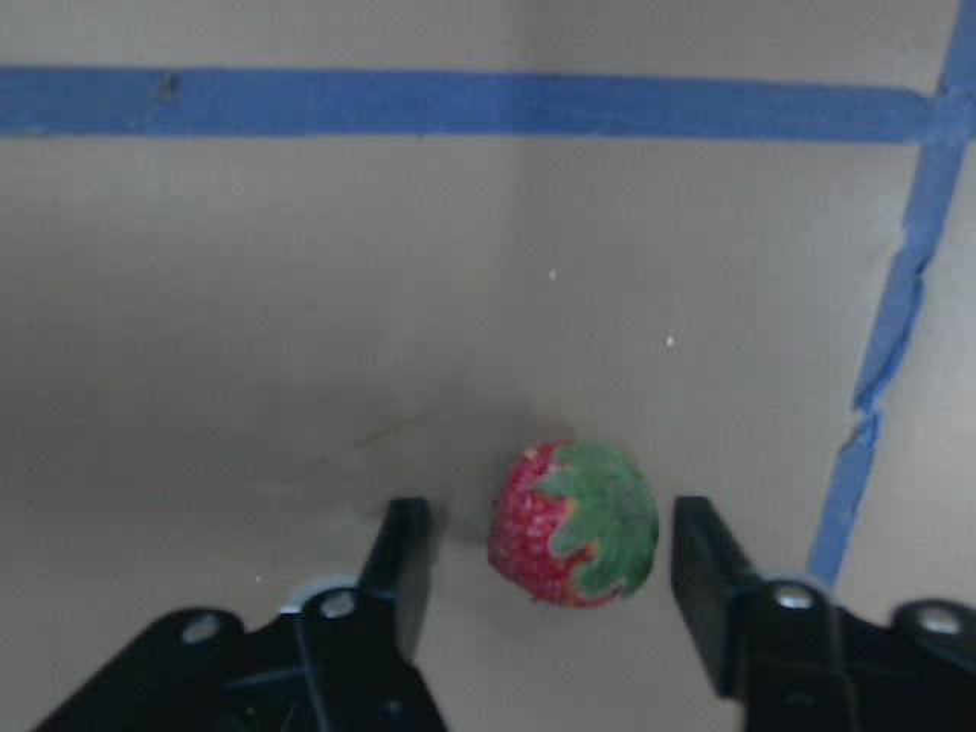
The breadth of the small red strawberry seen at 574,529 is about 32 millimeters.
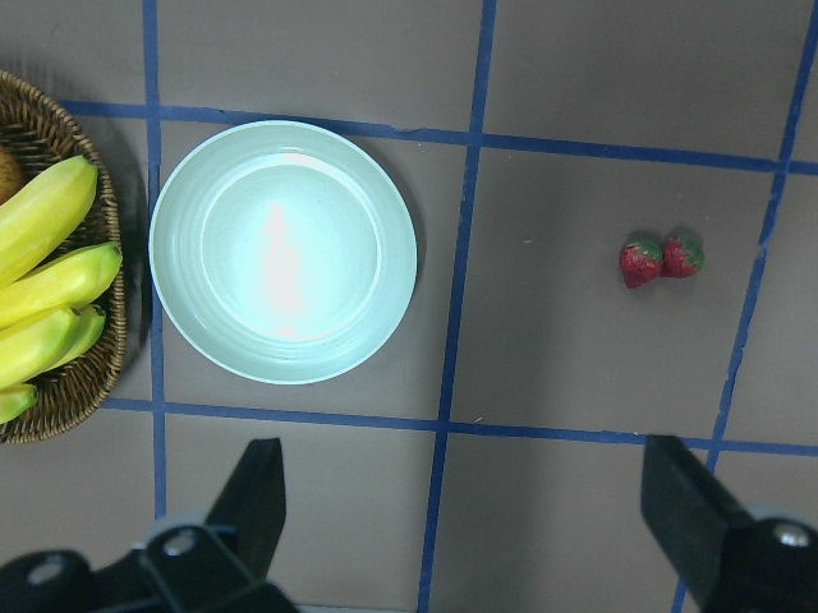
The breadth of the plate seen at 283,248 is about 196 millimeters.
